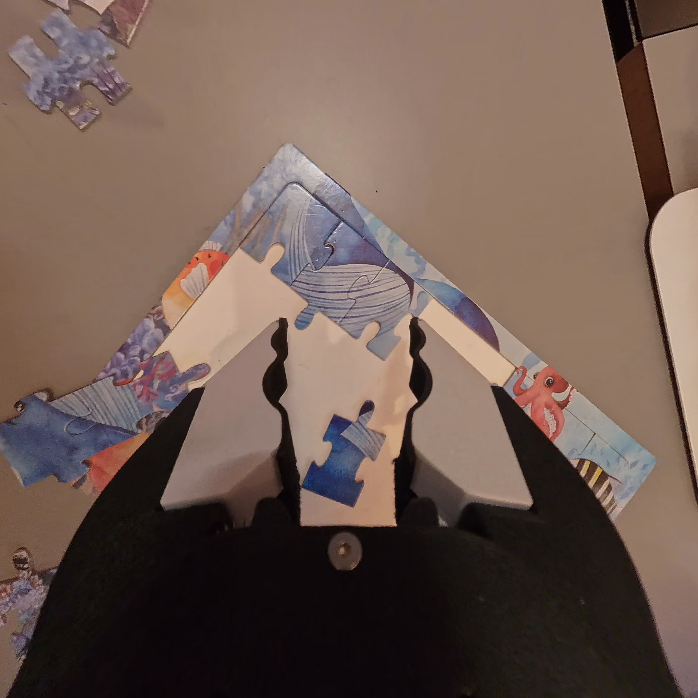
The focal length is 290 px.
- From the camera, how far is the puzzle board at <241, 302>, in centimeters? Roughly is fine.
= 16
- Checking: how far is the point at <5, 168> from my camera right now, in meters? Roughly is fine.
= 0.15
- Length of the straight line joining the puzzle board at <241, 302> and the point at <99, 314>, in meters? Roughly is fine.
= 0.07
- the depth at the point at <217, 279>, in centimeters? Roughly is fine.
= 16
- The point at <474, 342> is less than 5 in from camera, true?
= no
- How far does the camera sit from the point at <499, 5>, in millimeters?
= 165
